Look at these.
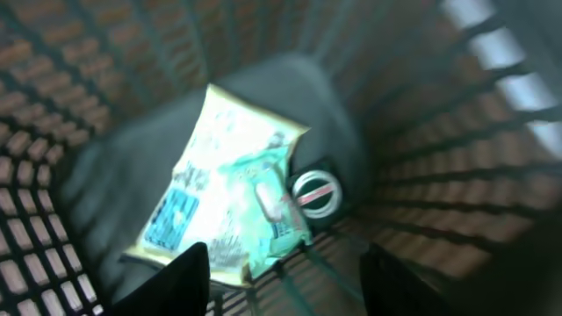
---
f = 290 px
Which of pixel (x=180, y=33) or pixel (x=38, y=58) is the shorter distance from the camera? pixel (x=38, y=58)
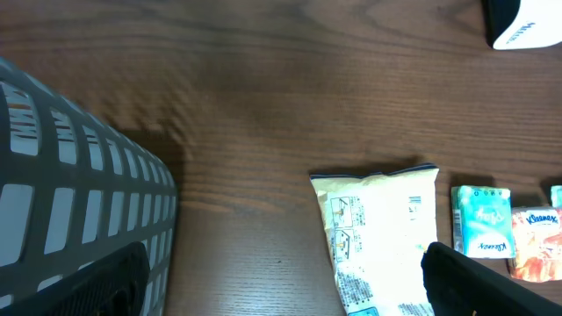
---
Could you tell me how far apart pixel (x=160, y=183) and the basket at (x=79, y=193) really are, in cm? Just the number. 11.8
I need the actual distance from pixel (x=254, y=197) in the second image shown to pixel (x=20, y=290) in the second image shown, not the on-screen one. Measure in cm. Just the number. 22.9
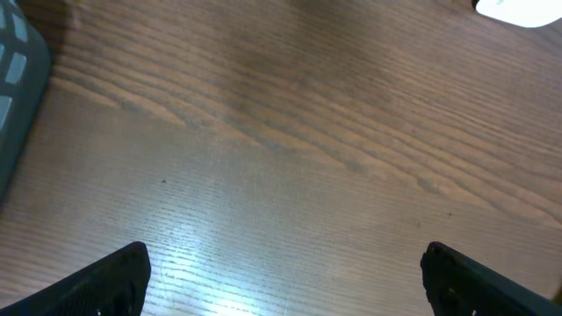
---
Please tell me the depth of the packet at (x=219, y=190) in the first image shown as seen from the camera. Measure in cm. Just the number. 31.5
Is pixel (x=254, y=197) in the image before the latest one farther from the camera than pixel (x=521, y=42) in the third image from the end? Yep
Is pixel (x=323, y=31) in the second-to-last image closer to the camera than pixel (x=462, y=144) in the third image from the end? Nope
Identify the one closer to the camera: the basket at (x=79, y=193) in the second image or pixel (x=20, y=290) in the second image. pixel (x=20, y=290) in the second image
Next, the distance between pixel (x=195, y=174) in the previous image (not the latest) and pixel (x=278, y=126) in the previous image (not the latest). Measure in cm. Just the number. 11.1
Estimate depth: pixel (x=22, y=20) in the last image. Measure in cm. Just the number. 20.2
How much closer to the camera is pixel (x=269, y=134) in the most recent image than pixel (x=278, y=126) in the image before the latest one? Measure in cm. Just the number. 6.0
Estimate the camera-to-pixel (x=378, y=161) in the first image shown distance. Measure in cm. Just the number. 36.3
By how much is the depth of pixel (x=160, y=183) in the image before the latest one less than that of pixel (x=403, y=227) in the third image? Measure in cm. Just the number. 4.5
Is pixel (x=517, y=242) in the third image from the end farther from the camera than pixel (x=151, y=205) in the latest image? Nope
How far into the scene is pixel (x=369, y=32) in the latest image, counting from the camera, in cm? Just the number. 29.0
